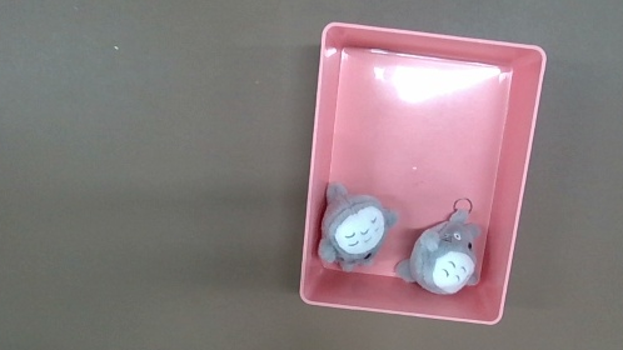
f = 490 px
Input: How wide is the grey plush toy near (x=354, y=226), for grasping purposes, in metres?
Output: 0.082m
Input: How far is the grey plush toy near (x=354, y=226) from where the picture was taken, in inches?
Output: 23.2in
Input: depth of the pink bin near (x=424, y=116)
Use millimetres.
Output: 626mm
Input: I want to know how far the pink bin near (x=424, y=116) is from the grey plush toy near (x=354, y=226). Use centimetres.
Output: 16.9cm
